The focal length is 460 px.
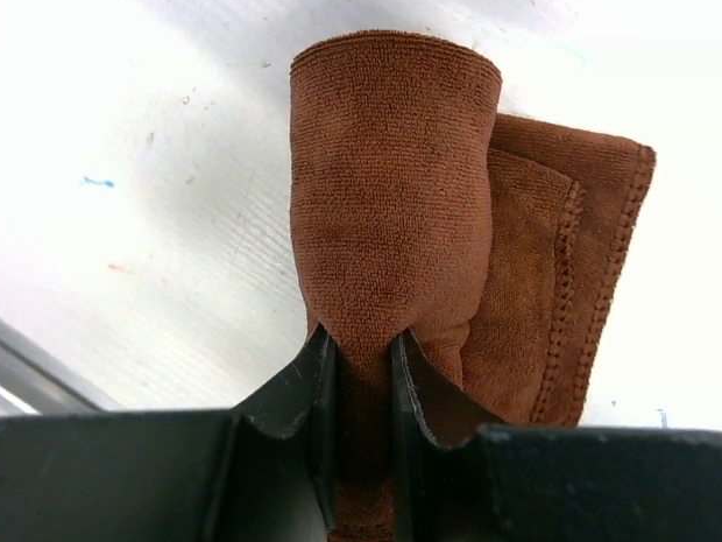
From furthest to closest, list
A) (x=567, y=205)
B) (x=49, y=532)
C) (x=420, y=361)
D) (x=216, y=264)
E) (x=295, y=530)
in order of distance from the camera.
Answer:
1. (x=216, y=264)
2. (x=567, y=205)
3. (x=420, y=361)
4. (x=295, y=530)
5. (x=49, y=532)

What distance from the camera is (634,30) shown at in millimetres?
162

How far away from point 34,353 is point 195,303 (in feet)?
0.280

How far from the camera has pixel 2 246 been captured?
0.208 m

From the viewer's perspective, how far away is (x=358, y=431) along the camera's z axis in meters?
0.121

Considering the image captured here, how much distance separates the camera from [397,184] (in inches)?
4.71

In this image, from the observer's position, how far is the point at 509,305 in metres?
0.167

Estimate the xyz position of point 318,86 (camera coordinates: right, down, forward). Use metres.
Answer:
(-0.011, -0.048, 0.120)

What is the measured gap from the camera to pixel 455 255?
0.425ft

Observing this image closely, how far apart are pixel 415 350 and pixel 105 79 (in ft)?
0.565

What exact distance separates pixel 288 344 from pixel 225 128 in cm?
9.2

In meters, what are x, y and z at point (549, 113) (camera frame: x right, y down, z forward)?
(0.070, -0.059, 0.169)

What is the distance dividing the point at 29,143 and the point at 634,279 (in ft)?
0.841

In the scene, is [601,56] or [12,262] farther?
[12,262]

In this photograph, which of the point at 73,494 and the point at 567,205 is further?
the point at 567,205

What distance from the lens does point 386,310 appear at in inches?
4.79

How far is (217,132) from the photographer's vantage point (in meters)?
0.187

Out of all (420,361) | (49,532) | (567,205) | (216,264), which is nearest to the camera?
(49,532)

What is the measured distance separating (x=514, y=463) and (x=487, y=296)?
0.141 metres

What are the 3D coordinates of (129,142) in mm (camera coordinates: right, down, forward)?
(-97, -54, 193)

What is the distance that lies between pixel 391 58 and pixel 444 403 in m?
0.084

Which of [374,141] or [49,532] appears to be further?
[374,141]

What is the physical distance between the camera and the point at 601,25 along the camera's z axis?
6.42 inches
